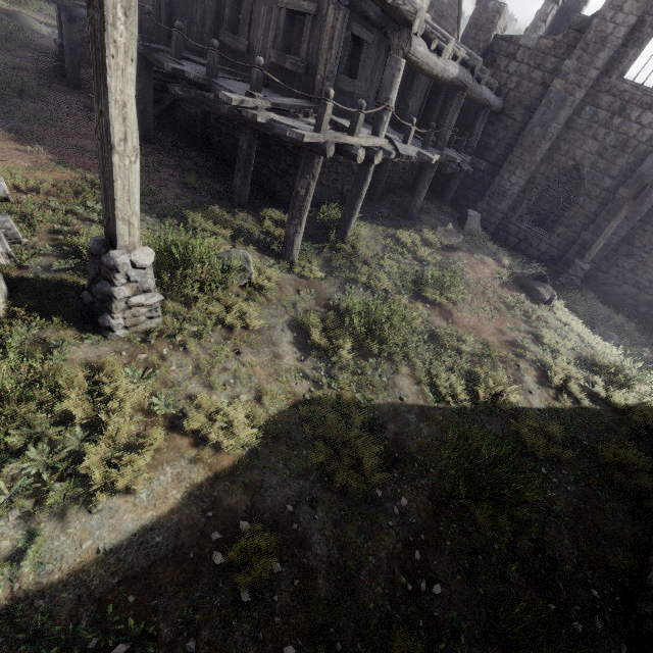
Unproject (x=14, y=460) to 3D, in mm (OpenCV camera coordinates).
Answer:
(-2873, 1237, 3010)

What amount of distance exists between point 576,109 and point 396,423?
16505mm

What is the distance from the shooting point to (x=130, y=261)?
13.4ft

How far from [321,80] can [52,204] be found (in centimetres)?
700

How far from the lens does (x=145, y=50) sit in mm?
9000

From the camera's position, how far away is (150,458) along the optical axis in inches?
141

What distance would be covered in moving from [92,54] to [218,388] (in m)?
3.77

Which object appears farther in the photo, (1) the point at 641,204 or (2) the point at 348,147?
(1) the point at 641,204

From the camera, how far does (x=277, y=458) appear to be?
438 centimetres

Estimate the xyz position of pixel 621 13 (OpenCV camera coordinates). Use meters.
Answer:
(10.96, -11.60, 12.11)

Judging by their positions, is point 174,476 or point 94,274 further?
point 94,274

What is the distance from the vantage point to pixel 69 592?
2.61 meters

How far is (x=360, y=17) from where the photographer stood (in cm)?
882

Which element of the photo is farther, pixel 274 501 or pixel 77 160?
pixel 77 160

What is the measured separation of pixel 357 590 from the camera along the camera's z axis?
3781 mm

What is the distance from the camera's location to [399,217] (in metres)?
13.4

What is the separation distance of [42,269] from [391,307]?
20.2 ft

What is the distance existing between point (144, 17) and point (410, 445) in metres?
12.7

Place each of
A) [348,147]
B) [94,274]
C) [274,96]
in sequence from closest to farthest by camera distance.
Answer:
[94,274] < [348,147] < [274,96]

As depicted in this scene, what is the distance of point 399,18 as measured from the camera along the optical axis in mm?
7332

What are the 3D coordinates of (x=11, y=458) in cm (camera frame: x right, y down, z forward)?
(-291, 122, 302)

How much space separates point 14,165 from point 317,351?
6901mm

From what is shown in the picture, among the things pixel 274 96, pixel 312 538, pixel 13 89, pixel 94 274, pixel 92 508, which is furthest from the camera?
pixel 13 89
